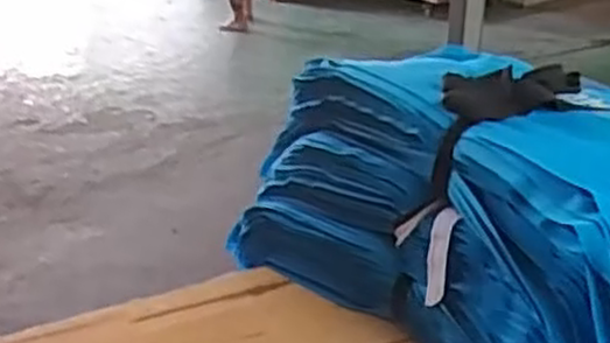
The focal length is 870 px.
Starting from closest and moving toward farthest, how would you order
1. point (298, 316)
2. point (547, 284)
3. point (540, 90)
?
point (547, 284), point (540, 90), point (298, 316)

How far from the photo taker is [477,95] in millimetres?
836

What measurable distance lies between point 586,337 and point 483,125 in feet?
0.775

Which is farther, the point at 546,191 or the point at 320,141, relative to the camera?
the point at 320,141

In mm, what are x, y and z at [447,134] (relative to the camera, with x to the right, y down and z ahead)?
(133, -34, 818)

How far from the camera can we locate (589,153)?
740 millimetres

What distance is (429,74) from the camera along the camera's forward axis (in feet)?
2.988

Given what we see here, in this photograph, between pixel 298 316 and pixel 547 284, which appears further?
pixel 298 316

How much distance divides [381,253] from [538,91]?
0.750 ft

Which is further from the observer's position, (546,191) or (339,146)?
(339,146)

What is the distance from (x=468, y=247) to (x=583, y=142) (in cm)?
13.5

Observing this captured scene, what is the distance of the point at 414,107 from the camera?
0.880 metres

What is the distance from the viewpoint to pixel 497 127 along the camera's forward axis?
2.585 ft

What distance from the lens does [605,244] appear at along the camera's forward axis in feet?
1.993

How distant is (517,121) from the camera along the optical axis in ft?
2.641

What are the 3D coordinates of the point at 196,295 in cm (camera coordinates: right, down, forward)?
(-12.5, 14.3, 98.9)

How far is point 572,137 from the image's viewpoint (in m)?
0.771

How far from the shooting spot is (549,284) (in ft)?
2.188

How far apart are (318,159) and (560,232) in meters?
0.374

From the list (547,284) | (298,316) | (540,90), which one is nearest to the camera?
(547,284)

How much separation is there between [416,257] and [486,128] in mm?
161

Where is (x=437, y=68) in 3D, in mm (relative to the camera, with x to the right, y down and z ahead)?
(139, -107, 918)

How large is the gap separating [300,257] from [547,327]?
1.296 feet
